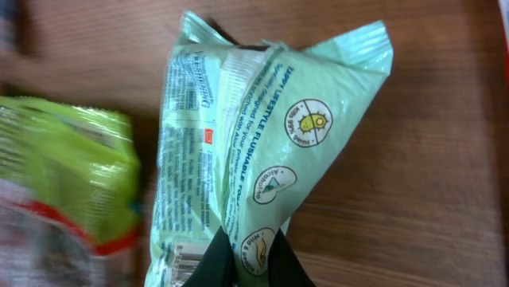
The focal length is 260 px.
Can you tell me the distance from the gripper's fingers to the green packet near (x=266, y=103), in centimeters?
About 5.0 cm from the green packet near (x=266, y=103).

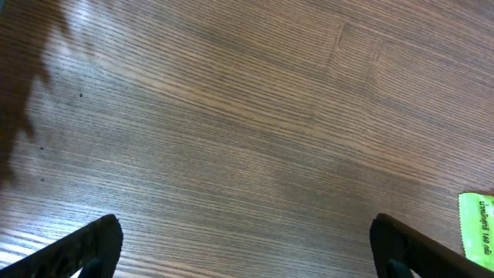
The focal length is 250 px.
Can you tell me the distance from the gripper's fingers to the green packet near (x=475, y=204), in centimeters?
About 24.6 cm from the green packet near (x=475, y=204).

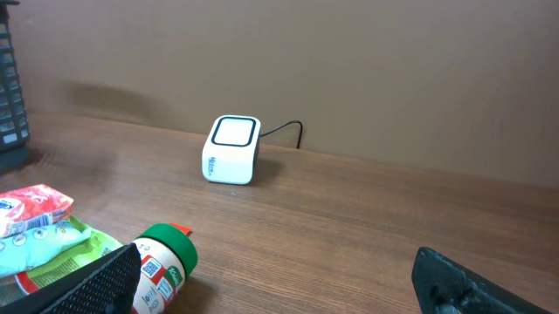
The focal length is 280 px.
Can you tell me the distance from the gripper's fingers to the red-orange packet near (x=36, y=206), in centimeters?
About 33.0 cm from the red-orange packet near (x=36, y=206).

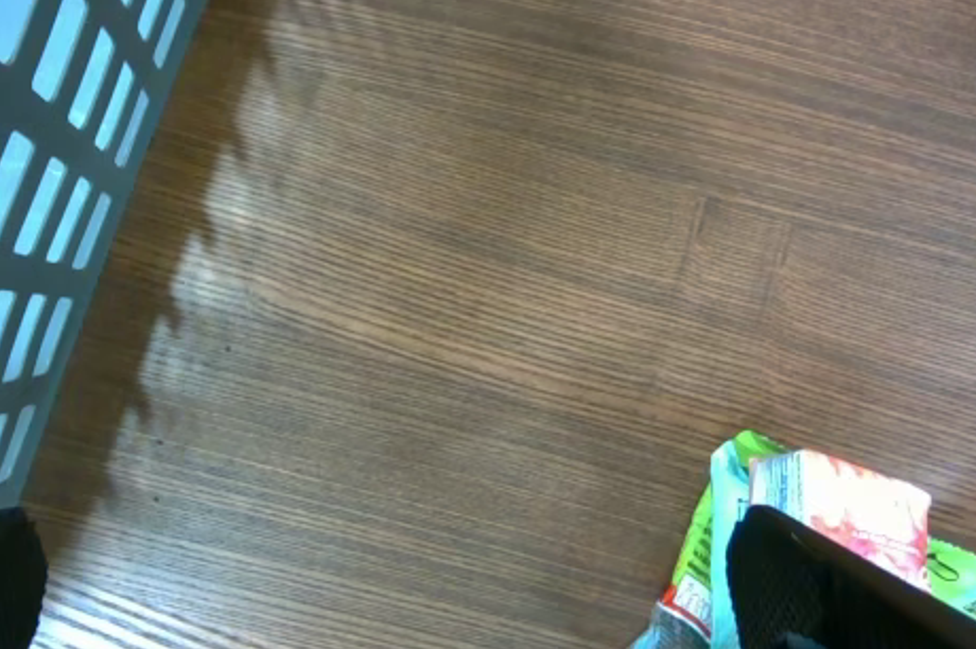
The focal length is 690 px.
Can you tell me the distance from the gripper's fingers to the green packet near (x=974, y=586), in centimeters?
About 27.6 cm from the green packet near (x=974, y=586).

